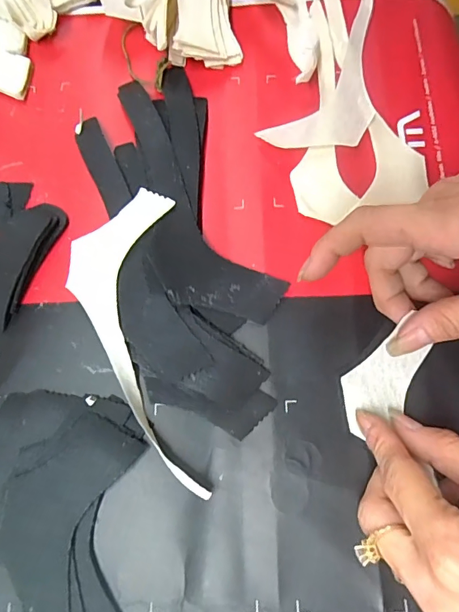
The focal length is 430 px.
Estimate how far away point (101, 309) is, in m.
0.231
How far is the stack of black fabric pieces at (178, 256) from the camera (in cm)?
25.6
